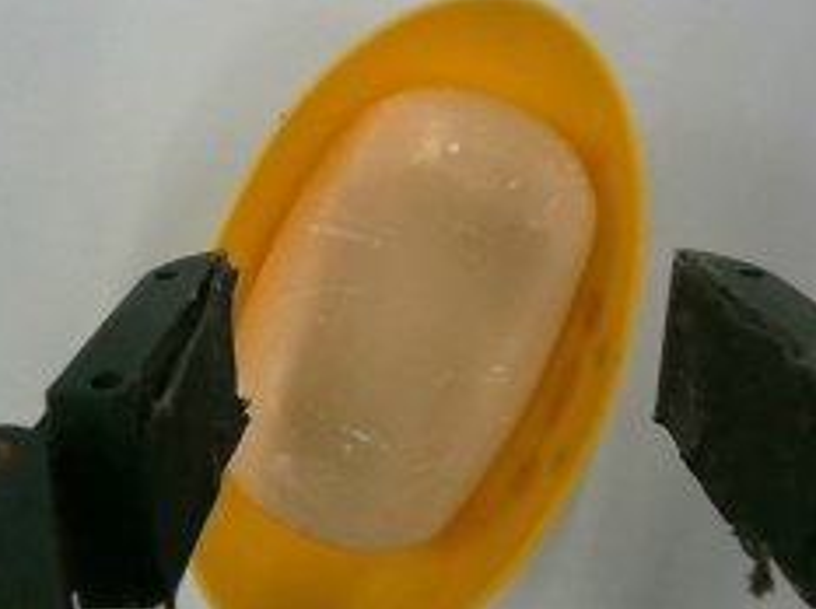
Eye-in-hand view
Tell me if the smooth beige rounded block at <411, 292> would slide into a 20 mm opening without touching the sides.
No.
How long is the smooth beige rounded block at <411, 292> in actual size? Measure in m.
0.090 m.
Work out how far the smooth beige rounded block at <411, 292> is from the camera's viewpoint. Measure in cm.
14.4 cm.
